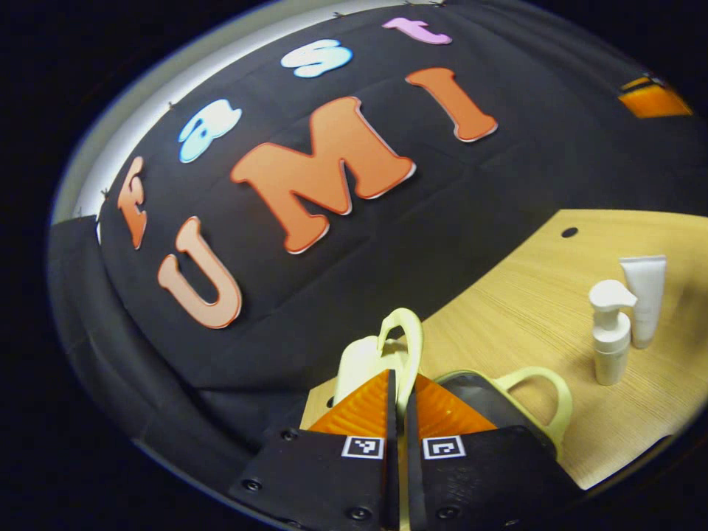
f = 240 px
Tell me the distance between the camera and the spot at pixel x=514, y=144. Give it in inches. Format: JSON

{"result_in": 19.0}

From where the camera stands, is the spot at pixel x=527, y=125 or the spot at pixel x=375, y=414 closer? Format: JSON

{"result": "spot at pixel x=375, y=414"}

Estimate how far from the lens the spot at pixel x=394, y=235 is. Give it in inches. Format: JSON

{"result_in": 23.3}

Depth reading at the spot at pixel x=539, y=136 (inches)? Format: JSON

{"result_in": 17.9}

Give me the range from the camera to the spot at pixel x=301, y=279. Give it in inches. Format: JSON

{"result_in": 25.1}

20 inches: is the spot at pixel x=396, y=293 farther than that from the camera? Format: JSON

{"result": true}

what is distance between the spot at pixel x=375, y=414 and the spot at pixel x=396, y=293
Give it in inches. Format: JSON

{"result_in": 22.4}

